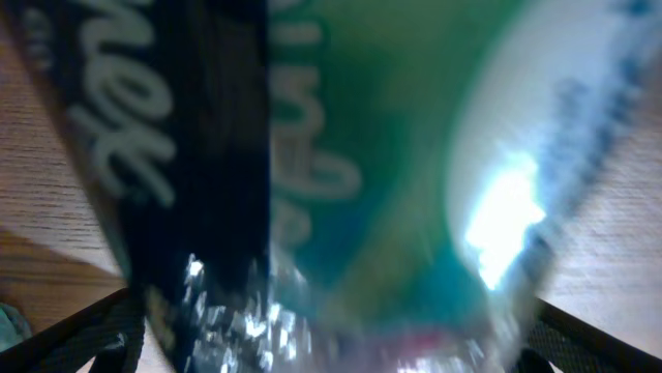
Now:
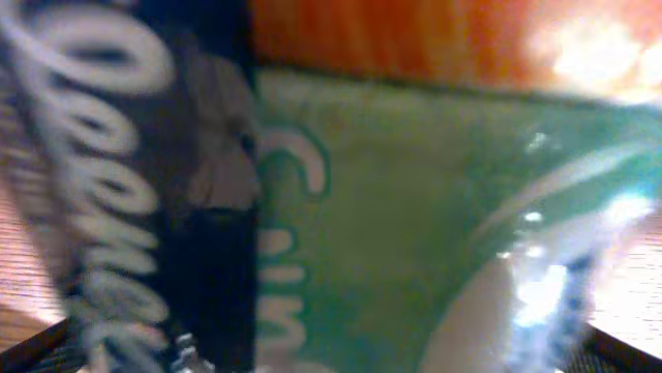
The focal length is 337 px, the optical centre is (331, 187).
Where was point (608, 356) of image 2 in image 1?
on the gripper
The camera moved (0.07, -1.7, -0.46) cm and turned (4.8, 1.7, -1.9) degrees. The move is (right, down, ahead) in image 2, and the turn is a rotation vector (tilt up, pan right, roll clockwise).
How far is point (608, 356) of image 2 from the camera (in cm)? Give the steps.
In image 1: it moves with the camera, so can't triangulate
Estimated depth ≈ 5.8 cm
